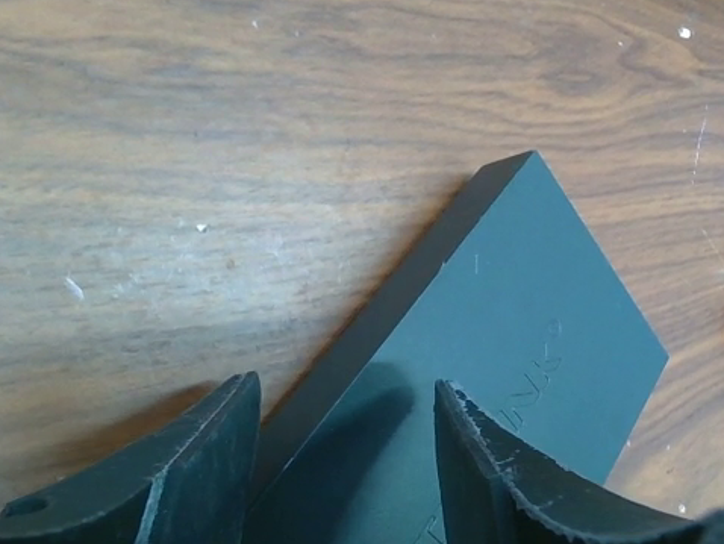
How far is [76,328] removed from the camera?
0.146m

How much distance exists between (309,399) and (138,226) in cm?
6.4

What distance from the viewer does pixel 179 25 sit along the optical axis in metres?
0.166

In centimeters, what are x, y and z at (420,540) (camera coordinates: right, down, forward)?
(1.6, 7.2, 15.4)

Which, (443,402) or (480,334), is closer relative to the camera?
(443,402)

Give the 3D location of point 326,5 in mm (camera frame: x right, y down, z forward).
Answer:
(-11, -84, 190)

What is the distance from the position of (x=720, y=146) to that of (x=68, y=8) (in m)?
0.291

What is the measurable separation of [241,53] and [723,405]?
0.263 m

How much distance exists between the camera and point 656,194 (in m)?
0.263

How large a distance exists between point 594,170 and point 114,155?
184mm

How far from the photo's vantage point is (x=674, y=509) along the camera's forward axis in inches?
9.76

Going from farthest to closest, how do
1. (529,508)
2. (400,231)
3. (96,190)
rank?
(400,231), (96,190), (529,508)

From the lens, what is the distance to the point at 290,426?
0.153 m

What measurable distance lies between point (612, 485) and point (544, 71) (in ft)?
0.551

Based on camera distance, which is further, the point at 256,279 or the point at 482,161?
the point at 482,161

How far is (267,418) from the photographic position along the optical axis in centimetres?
16.6

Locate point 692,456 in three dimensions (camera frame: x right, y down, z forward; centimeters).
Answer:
(15.0, 8.4, 25.8)

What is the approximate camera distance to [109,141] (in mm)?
154

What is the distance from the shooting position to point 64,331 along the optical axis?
14.4 centimetres

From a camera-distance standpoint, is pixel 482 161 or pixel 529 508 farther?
pixel 482 161

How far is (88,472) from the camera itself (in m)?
0.087

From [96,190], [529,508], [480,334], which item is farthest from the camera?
[480,334]

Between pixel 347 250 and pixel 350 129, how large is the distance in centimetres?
3.9
